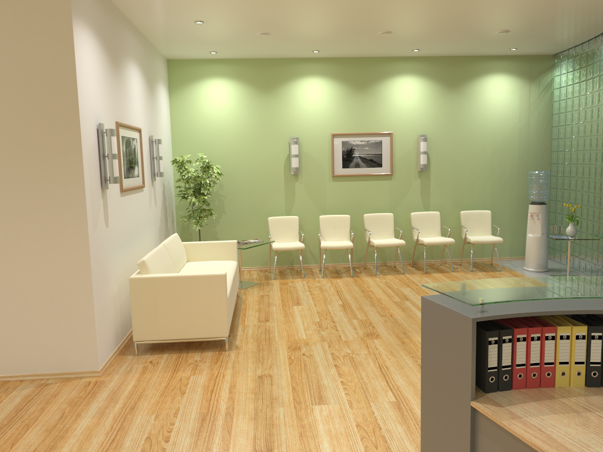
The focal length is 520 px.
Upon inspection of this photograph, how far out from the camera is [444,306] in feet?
7.80

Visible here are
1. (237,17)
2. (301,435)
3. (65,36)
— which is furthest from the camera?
(237,17)

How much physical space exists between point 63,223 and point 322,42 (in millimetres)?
4445

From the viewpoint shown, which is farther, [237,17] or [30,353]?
[237,17]

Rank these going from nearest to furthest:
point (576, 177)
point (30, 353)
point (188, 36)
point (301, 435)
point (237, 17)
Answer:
1. point (301, 435)
2. point (30, 353)
3. point (237, 17)
4. point (188, 36)
5. point (576, 177)

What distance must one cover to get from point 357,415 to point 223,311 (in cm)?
173

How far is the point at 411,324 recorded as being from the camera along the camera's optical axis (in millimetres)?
5532

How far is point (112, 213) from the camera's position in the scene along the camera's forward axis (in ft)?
16.1

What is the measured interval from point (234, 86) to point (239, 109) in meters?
0.35

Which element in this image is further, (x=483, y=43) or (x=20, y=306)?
(x=483, y=43)

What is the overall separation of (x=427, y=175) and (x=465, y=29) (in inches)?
99.9

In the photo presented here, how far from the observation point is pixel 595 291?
2335 millimetres

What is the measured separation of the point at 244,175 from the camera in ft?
27.3

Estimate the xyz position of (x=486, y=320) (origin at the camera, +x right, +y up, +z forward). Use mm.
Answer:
(782, -400, 2211)

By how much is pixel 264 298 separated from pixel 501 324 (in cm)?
463

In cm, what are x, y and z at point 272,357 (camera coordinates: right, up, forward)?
(-26, -118, 470)

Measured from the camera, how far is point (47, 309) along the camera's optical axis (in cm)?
429

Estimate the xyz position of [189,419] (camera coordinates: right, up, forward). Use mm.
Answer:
(-772, -1335, 3593)

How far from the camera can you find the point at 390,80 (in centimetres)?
830

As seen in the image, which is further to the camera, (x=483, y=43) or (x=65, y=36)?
(x=483, y=43)

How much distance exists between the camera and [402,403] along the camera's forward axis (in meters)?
3.76

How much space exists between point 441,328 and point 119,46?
4521mm

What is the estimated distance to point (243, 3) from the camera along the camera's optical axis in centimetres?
531
